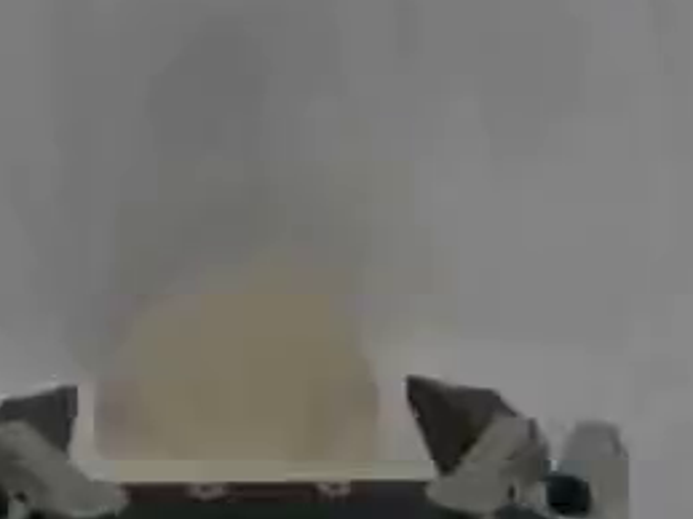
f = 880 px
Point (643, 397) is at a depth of 0.30 m.
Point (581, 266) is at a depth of 0.28 m.
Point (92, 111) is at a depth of 0.22 m.
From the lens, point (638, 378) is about 0.30 m away.
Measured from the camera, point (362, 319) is 0.26 m away.
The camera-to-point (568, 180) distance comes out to 0.27 m.
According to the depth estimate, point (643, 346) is 0.30 m from the camera.
